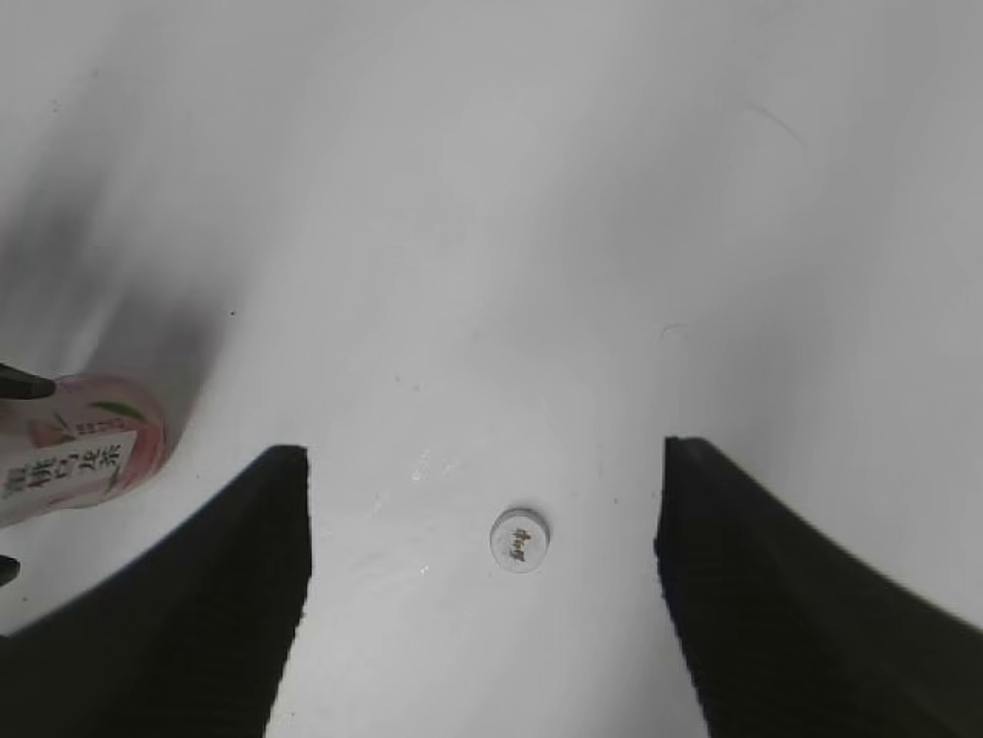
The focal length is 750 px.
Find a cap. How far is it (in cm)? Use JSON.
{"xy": [521, 538], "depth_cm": 38.7}
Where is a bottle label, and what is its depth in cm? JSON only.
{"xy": [77, 452], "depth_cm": 31.8}
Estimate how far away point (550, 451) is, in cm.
39.0
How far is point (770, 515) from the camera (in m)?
0.09
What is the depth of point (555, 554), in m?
0.39
